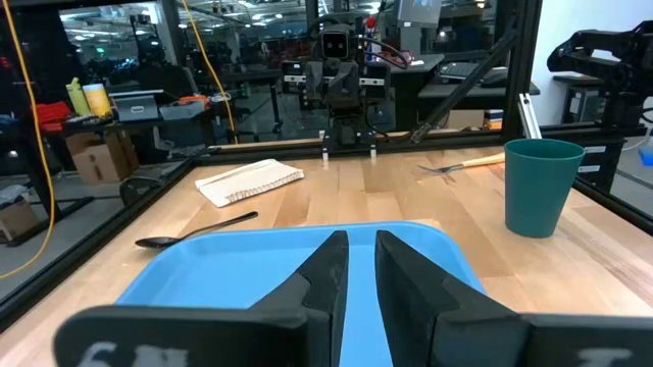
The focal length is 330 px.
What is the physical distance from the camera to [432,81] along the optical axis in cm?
122.7

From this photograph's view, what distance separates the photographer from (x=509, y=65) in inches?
28.93

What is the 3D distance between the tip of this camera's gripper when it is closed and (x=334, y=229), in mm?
327

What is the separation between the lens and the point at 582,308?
316mm

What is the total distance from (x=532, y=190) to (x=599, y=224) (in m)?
0.136

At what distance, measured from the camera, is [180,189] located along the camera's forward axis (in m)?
0.659

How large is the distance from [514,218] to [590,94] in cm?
355.7

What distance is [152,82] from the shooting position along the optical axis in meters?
2.432

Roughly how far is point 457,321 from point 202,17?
408.9 cm

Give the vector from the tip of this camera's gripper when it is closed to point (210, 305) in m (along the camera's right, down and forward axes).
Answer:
(-0.135, 0.106, 0.237)

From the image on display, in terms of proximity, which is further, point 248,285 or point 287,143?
point 287,143

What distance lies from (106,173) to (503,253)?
3.374 metres

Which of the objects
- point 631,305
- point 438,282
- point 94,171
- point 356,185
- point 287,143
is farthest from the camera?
point 94,171

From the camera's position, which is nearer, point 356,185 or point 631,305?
point 631,305

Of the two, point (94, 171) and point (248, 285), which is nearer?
point (248, 285)

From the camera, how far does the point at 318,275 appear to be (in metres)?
0.072

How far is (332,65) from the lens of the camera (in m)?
0.559

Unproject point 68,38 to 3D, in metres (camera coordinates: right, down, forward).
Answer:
(-2.582, -1.472, 3.237)

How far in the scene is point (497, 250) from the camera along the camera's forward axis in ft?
1.325

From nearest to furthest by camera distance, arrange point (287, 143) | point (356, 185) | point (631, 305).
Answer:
point (631, 305), point (356, 185), point (287, 143)

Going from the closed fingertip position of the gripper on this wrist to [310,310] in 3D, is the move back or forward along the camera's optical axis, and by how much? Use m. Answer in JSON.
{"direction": "back", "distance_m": 0.052}

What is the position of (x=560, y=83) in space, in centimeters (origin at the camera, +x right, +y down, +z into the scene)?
(231.0, -103.5, 326.4)

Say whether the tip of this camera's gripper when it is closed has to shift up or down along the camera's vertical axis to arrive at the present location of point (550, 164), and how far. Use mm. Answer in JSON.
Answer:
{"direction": "up", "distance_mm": 44}

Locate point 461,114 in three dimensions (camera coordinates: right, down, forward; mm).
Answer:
(424, -231, 1056)

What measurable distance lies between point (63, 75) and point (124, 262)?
3725mm

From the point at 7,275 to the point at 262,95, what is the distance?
2.548 metres

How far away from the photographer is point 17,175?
285.3 centimetres
